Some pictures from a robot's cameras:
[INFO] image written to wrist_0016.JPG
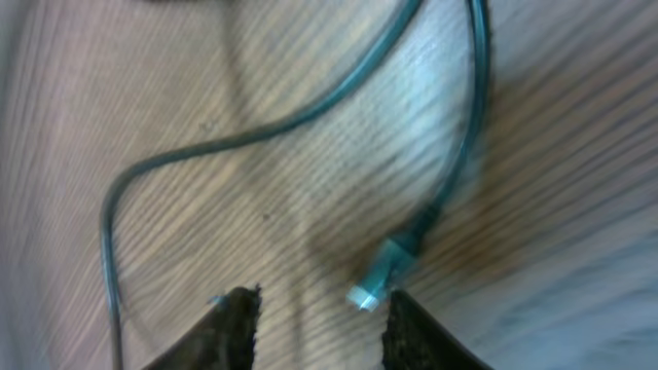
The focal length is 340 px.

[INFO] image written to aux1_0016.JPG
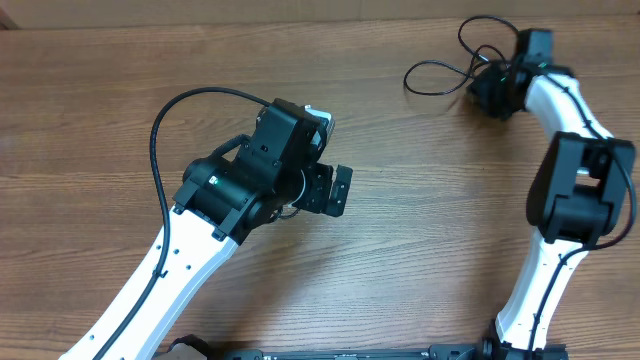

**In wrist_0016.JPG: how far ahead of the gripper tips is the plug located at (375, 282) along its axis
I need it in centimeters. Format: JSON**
{"result_cm": 1.8}

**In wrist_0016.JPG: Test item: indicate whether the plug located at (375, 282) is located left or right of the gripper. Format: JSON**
{"result": "right"}

